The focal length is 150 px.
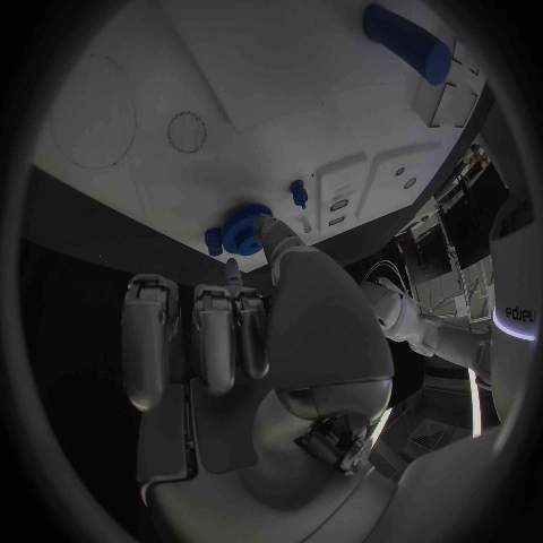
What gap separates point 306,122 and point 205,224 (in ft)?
0.392

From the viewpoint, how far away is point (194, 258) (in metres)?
0.206

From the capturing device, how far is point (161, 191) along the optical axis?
9.5 centimetres

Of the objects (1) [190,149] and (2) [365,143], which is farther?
(2) [365,143]

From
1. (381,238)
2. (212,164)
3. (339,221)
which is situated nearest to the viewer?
(212,164)

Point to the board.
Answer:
(261,92)

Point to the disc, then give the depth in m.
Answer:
(243, 225), 0.146 m

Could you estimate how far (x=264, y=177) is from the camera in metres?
0.119

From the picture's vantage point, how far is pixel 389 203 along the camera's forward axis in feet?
0.634

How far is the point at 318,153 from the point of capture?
0.108 metres

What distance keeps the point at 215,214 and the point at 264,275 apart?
0.819ft

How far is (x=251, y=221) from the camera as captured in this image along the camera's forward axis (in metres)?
0.144

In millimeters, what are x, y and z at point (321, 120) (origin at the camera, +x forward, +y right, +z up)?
(81, 37, 83)

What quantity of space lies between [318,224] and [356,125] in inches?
5.21

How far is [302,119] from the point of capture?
0.079 meters

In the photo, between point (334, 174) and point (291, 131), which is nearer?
point (291, 131)

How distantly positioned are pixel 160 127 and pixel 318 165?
124 millimetres

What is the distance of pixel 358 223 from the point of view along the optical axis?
0.808 ft

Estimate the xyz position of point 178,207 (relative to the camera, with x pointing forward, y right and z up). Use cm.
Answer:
(11.5, -7.8, 4.5)
